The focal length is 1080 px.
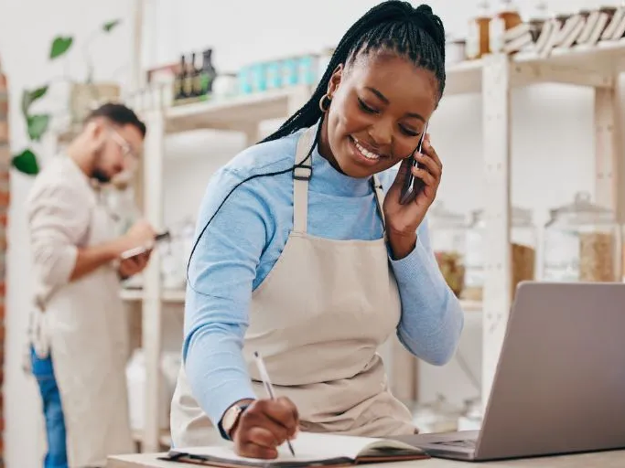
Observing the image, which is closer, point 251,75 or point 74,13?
point 251,75

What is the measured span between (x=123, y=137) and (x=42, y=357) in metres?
0.79

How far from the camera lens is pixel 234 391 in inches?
51.3

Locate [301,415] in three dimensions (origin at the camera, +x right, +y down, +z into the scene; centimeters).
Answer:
(-2, 27, 159)

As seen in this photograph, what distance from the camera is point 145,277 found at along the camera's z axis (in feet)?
13.0

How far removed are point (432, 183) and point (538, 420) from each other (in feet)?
1.59

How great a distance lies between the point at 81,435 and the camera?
11.2ft

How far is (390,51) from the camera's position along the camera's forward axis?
1535 millimetres

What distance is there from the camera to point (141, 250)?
11.8 ft

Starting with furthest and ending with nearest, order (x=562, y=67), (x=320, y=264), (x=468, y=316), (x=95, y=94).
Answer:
(x=95, y=94)
(x=468, y=316)
(x=562, y=67)
(x=320, y=264)

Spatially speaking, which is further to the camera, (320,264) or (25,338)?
(25,338)

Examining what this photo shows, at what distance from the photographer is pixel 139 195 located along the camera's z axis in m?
4.53

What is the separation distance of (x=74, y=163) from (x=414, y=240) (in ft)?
6.90

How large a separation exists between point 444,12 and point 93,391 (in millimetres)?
1627

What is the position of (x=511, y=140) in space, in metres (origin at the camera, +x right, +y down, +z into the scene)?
(0.52, -0.25, 2.86)

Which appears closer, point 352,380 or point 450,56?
point 352,380

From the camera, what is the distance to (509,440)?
1252 mm

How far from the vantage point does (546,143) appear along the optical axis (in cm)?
309

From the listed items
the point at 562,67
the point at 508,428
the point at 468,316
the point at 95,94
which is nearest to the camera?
the point at 508,428

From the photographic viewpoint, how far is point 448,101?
11.1 feet

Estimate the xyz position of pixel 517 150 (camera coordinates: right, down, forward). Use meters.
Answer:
(0.60, -0.24, 3.16)

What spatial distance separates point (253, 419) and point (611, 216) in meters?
1.79

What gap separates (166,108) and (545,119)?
58.2 inches
